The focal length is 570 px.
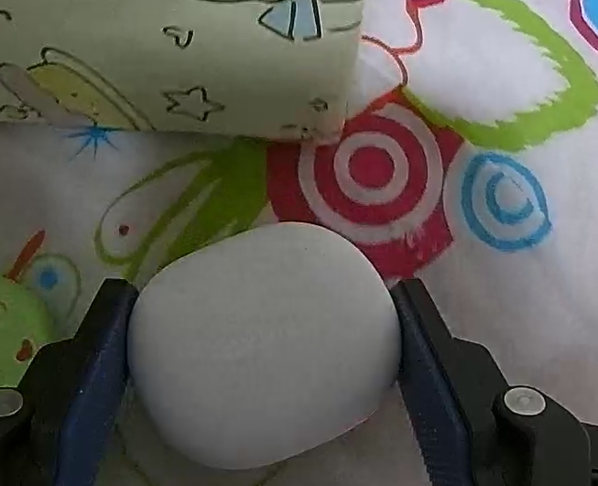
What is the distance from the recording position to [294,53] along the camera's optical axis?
4.16 inches

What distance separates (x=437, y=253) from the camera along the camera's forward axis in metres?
0.138

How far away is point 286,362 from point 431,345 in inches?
1.09

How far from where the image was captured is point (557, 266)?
137 millimetres

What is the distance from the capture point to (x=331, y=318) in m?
0.109

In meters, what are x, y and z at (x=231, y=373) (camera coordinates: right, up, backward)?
(-0.013, -0.025, -0.107)

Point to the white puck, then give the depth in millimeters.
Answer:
(263, 352), 108 millimeters

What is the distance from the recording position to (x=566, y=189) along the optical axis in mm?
143

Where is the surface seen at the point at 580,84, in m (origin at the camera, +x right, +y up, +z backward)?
(0.088, 0.046, -0.155)

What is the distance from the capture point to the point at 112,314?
0.105m

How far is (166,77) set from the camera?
11.4cm

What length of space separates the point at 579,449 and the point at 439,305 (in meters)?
0.065

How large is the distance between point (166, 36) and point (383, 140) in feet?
0.226

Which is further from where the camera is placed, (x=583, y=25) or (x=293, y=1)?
(x=583, y=25)

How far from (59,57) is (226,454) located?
0.294ft

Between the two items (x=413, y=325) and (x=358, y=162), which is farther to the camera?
(x=358, y=162)

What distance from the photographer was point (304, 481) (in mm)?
121

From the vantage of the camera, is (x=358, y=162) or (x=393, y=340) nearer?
(x=393, y=340)
